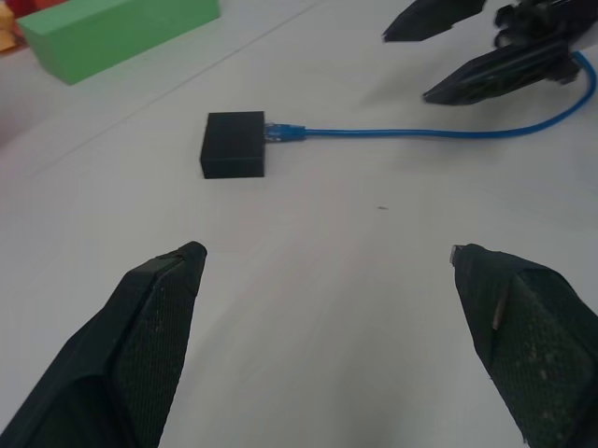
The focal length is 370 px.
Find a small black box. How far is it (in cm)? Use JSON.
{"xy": [234, 149], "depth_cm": 25.5}
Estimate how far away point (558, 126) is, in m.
0.280
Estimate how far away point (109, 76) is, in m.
0.368
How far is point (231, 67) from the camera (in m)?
0.369
